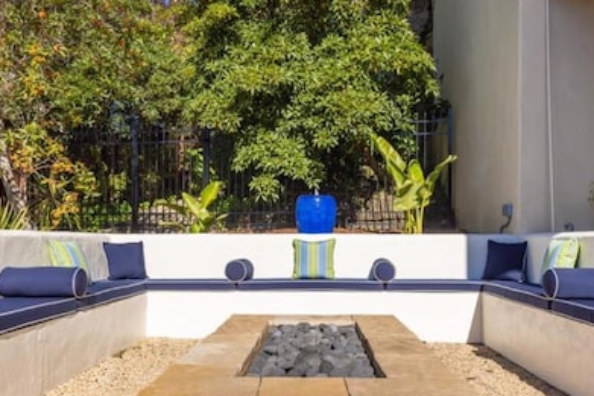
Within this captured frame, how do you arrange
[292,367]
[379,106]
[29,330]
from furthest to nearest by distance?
1. [379,106]
2. [29,330]
3. [292,367]

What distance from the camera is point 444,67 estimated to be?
414 inches

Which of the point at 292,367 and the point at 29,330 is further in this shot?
the point at 29,330

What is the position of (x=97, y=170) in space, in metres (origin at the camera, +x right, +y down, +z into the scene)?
(-2.60, -0.35, 8.64)

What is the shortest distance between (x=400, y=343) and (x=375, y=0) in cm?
689

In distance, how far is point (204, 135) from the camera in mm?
8367

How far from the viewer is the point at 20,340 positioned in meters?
3.54

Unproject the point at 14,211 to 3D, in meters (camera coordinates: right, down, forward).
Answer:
(-3.25, 0.16, 7.59)

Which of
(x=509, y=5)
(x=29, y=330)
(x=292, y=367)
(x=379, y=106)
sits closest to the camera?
(x=292, y=367)

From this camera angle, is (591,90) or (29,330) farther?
(591,90)

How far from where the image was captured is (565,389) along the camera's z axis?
3820mm

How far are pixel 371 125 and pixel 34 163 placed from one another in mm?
4123

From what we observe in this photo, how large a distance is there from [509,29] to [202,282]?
408 centimetres

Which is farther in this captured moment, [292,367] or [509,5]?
[509,5]

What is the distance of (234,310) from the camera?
5.77 m

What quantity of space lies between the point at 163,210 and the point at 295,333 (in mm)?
5345

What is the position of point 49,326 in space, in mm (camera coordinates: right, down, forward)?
(-1480, 774, 3920)

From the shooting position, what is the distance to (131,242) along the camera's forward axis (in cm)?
644

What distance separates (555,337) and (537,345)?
346mm

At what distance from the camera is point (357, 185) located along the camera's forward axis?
943cm

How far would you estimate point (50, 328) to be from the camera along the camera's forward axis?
3.94 meters

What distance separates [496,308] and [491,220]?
2345mm

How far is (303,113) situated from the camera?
8410mm
